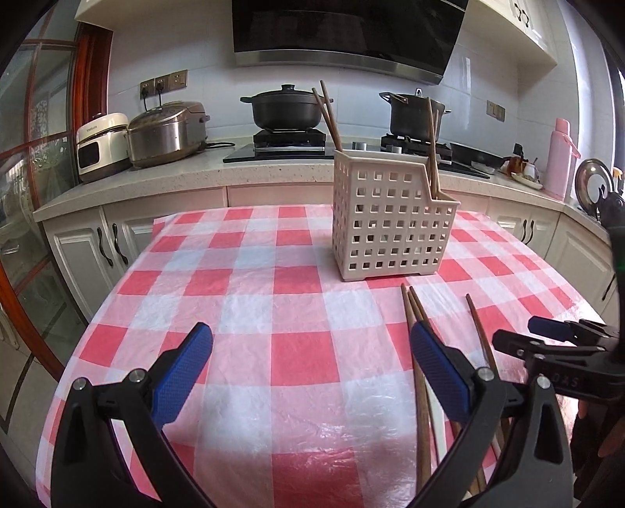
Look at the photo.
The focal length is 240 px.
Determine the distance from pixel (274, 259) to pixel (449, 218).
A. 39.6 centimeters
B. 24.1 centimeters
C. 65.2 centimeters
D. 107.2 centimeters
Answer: B.
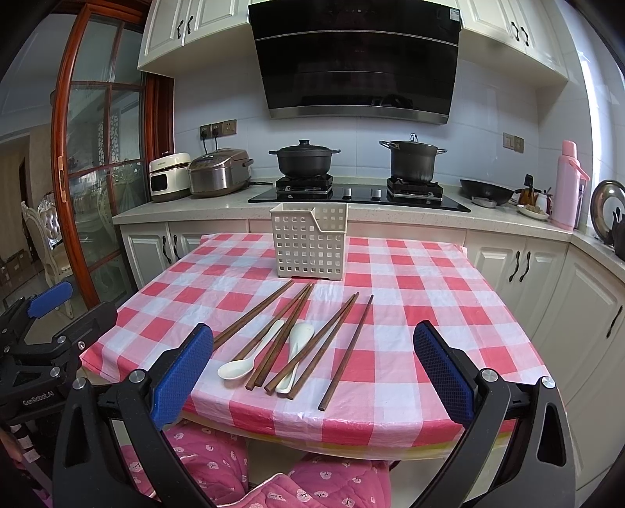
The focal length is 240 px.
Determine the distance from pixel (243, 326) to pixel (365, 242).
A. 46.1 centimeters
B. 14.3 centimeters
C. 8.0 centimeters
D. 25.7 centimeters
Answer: A.
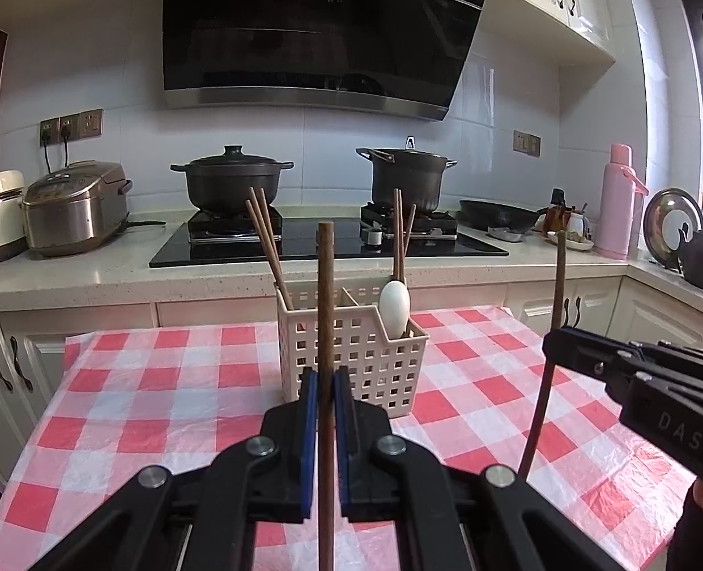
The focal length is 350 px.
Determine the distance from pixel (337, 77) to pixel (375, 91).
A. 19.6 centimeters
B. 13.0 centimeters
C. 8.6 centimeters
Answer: B.
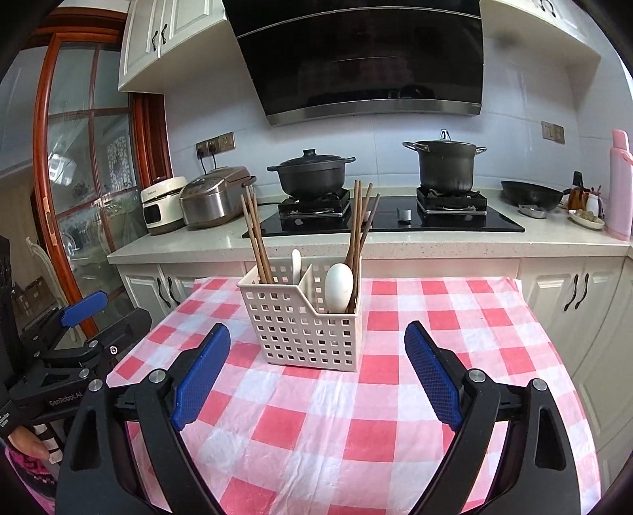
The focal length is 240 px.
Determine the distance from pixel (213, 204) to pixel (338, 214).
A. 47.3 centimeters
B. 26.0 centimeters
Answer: A.
